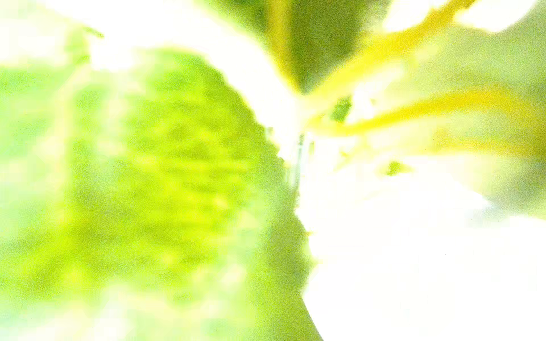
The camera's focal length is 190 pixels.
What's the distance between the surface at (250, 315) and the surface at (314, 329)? 3.0 centimeters
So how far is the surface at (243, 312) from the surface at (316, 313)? 11.8 centimeters
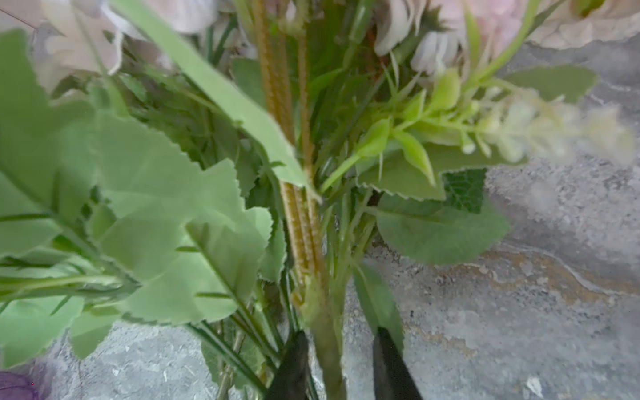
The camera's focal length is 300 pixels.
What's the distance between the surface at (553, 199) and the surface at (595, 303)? 4.1 centimeters
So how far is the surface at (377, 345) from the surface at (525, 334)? 8.0 centimeters
